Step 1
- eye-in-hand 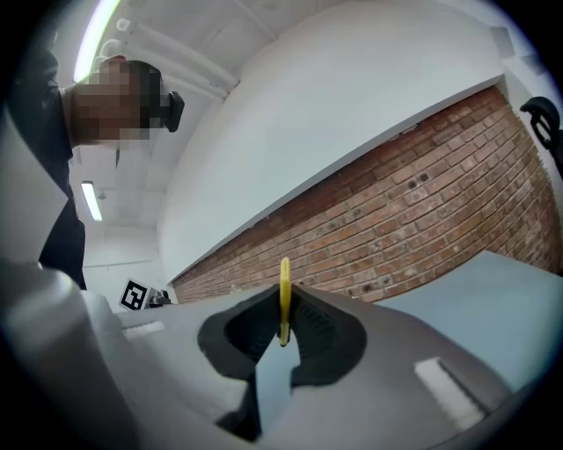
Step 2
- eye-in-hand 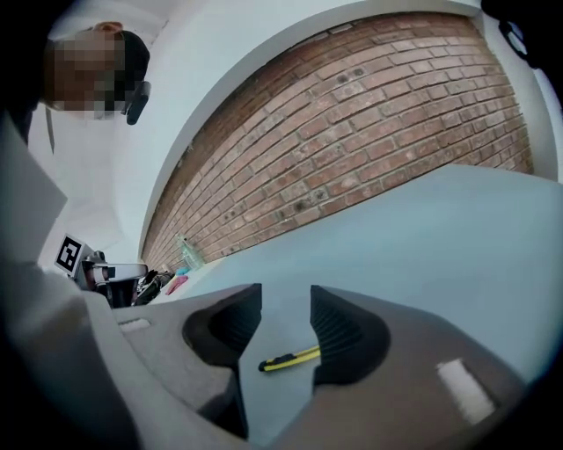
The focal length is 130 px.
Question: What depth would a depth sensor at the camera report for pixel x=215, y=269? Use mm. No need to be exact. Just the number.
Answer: 655

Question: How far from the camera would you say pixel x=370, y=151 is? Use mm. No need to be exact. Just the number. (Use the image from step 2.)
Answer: 384

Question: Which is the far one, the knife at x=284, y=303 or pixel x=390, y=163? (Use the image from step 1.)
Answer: pixel x=390, y=163

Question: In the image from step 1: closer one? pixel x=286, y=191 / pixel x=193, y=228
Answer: pixel x=286, y=191

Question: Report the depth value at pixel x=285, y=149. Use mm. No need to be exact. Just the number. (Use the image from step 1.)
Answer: 621

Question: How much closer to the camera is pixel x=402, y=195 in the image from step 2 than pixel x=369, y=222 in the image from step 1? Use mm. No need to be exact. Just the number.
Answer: 236

